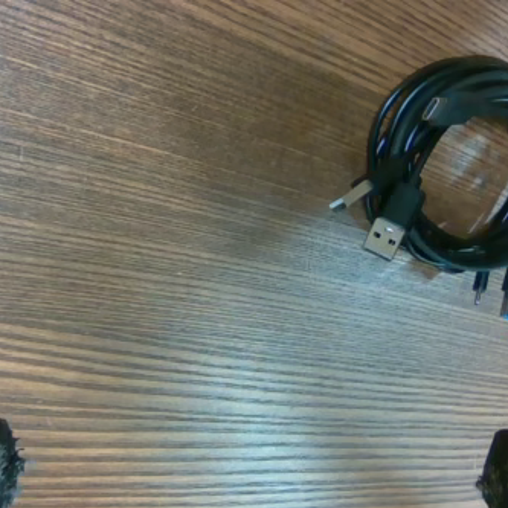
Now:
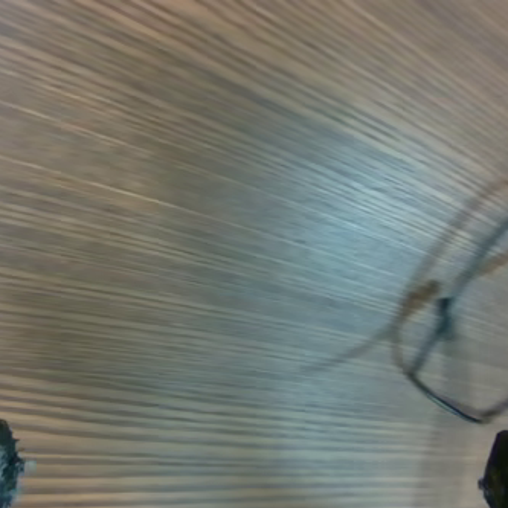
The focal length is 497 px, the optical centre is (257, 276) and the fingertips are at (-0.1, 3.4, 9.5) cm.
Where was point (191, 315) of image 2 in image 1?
[191, 263]
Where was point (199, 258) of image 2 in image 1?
[191, 205]
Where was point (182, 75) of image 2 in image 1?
[160, 19]
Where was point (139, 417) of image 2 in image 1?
[148, 369]
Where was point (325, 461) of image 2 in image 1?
[343, 419]
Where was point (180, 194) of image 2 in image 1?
[171, 140]
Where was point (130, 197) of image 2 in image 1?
[120, 144]
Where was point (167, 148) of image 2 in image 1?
[153, 93]
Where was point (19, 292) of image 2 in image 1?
[21, 241]
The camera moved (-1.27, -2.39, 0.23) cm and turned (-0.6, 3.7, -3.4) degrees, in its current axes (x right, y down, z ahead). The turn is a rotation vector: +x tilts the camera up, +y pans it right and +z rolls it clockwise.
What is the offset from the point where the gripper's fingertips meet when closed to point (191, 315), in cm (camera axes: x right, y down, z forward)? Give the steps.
Match in image 1: (191, 263)
Lens distortion: small
With the camera's turn undone = (191, 263) rotated by (0.6, -3.7, 3.4) degrees = (159, 253)
Shift in y = 253 - 315 = -62 px
Pixels from centre = 253 - 276 = -23 px
Depth = (focal length × move down - pixels from centre × move ahead) / shift = (497 × (-2.39) - (-23) × 0.23) / (-62) = (-1187.83 - (-5.29)) / (-62) = -1182.54 / (-62) = 19.1 cm
Right of the camera = (x - centre x) × depth / focal length = (191 - 257) × 19.1 / 497 = -2.5 cm
Down from the camera = (y - centre y) × depth / focal length = (315 - 276) × 19.1 / 497 = 1.5 cm
Offset = (right, down, depth) - fingertips = (-2.5, 1.5, 19.1) - (-0.1, 3.4, 9.5) = (-2.4, -1.9, 9.6) cm
Would the fingertips close on that exact spot? no
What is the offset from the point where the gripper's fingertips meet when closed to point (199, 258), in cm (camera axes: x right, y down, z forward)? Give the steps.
Match in image 1: (191, 205)
Lens distortion: small
With the camera's turn undone = (191, 205) rotated by (0.6, -3.7, 3.4) degrees = (162, 194)
Shift in y = 194 - 258 = -64 px
Pixels from centre = 194 - 276 = -82 px
Depth = (focal length × move down - pixels from centre × move ahead) / shift = (497 × (-2.39) - (-82) × 0.23) / (-64) = (-1187.83 - (-18.86)) / (-64) = -1168.97 / (-64) = 18.3 cm
Right of the camera = (x - centre x) × depth / focal length = (199 - 257) × 18.3 / 497 = -2.1 cm
Down from the camera = (y - centre y) × depth / focal length = (258 - 276) × 18.3 / 497 = -0.7 cm
Offset = (right, down, depth) - fingertips = (-2.1, -0.7, 18.3) - (-0.1, 3.4, 9.5) = (-2.0, -4.1, 8.8) cm
Would the fingertips close on that exact spot? no
